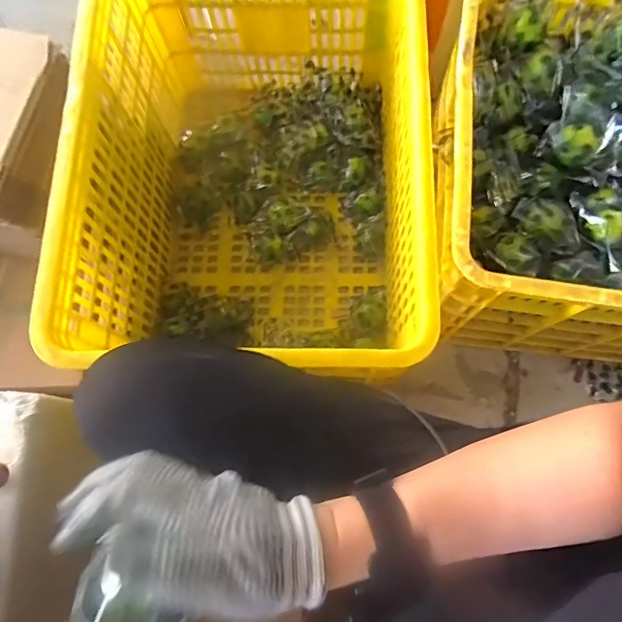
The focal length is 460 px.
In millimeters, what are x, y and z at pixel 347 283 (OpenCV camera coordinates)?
(65, -45, 792)

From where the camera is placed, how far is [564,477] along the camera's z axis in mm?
242

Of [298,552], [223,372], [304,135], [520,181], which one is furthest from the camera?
[304,135]

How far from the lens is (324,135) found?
806mm

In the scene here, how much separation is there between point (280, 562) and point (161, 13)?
82.7cm

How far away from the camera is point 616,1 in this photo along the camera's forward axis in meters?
0.582

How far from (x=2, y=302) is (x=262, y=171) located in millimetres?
437

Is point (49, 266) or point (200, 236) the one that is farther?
point (200, 236)

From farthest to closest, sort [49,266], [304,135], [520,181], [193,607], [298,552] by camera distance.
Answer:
[304,135] → [520,181] → [49,266] → [298,552] → [193,607]

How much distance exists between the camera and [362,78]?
2.750ft

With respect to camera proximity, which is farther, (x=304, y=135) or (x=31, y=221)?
(x=304, y=135)

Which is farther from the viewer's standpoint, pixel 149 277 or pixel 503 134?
pixel 149 277

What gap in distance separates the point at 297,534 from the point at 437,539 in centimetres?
7.8

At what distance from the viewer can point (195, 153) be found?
82.2 cm

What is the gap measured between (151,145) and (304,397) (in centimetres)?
54.7

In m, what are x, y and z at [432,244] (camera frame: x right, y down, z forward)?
(0.131, -0.070, 0.489)

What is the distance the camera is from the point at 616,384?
2.349 ft

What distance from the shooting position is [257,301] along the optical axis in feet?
2.600

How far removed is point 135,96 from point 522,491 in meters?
0.713

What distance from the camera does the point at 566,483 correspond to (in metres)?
0.241

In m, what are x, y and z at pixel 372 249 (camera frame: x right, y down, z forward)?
(0.101, -0.097, 0.749)

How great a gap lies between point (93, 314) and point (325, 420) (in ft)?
1.119

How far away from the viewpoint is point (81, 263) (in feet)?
1.800
